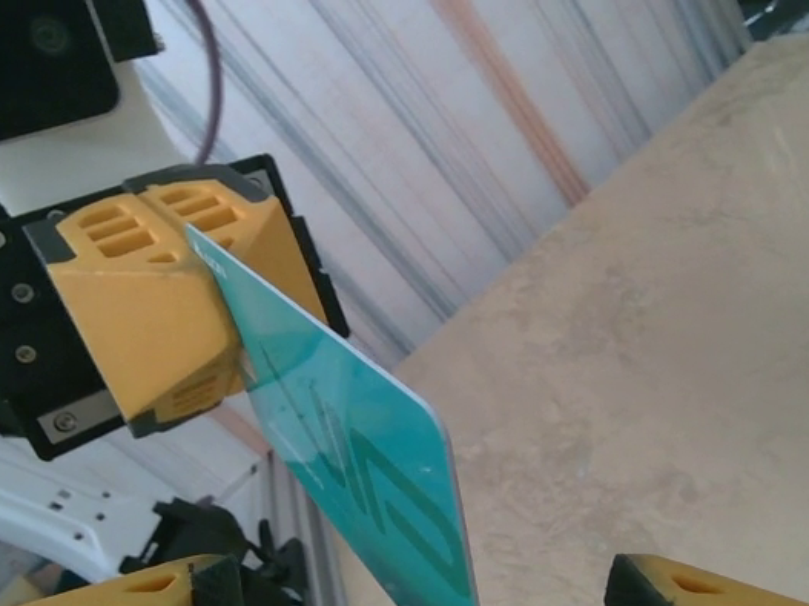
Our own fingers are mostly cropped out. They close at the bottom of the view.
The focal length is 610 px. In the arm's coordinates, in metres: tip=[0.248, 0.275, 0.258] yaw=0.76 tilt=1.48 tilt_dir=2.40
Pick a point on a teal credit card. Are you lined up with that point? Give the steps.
Teal credit card: pixel (366, 445)
Where the gripper would land if lowered straight down: (423, 582)
Gap right in the picture ≈ 0.011 m, ignoring height (the point only appears left of the landing spot because of the viewpoint)
Gap up in the picture ≈ -0.001 m
Picture right, in the arm's axes = (cos(yaw), sin(yaw)) = (cos(0.76), sin(0.76)) = (0.725, 0.689)
Picture up, in the arm's axes = (-sin(yaw), cos(yaw)) = (-0.689, 0.725)
Move = gap right · picture right + gap up · picture up = 0.011 · (0.725, 0.689) + (-0.001) · (-0.689, 0.725) = (0.009, 0.007) m
Goal = tip + move = (0.248, 0.275) + (0.009, 0.007) = (0.257, 0.282) m
Distance to move = √(0.009² + 0.007²) = 0.011 m
Lined up (within 0.02 m)? 0.011 < 0.02, so yes
